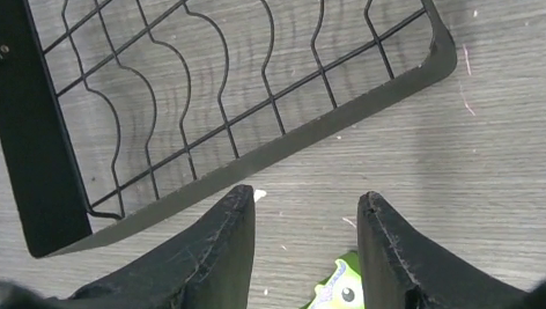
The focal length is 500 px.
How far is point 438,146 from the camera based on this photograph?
0.877 feet

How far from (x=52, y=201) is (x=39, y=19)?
0.175 m

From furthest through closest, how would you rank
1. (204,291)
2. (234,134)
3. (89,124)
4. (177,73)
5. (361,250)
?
(89,124) > (177,73) > (234,134) > (361,250) > (204,291)

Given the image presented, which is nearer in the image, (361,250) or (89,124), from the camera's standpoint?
(361,250)

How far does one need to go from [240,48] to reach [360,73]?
0.087 meters

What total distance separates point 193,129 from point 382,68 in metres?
0.141

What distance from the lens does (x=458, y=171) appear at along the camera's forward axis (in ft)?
0.860

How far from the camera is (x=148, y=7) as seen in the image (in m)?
0.371

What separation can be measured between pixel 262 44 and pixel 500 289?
10.53 inches

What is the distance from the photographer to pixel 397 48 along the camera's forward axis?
10.93 inches

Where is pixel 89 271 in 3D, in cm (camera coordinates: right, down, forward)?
(-14.7, 9.4, 41.8)

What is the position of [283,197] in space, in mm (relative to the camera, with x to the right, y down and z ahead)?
(8, 27, 319)

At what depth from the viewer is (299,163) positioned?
1.027 feet

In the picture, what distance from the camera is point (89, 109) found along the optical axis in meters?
0.410

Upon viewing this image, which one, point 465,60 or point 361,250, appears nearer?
point 361,250

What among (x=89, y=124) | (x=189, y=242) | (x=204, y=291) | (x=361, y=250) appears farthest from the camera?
(x=89, y=124)

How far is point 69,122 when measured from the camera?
0.422m

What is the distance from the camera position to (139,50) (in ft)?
1.246

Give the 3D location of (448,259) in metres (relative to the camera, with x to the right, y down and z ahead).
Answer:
(0.032, 0.019, 0.090)

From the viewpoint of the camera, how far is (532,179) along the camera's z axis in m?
0.243

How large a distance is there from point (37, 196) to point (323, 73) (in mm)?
211

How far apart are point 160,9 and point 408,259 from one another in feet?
1.053

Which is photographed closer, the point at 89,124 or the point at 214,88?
the point at 214,88
